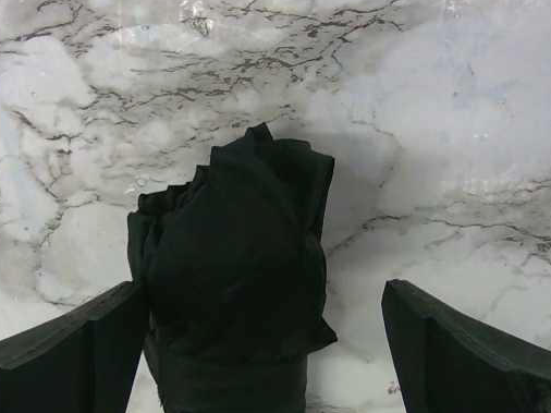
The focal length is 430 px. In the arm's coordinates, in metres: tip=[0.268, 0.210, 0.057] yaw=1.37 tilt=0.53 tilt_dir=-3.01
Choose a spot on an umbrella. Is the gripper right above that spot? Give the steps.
Umbrella: at (225, 254)
Where the gripper would land: (265, 292)
Gap right in the picture ≈ -0.010 m
Gap up in the picture ≈ 0.016 m
Picture right, in the arm's axes = (cos(yaw), sin(yaw)) = (cos(1.37), sin(1.37)) = (0.199, 0.980)
Picture up, in the arm's axes = (-sin(yaw), cos(yaw)) = (-0.980, 0.199)
Move = gap right * picture right + gap up * picture up = -0.010 * (0.199, 0.980) + 0.016 * (-0.980, 0.199) = (-0.018, -0.007) m
New position = tip + move = (0.268, 0.210) + (-0.018, -0.007) = (0.250, 0.203) m
Distance to move = sqrt((-0.018)^2 + (-0.007)^2) = 0.019 m
Lined up (within 0.02 m)? 0.019 < 0.02, so yes
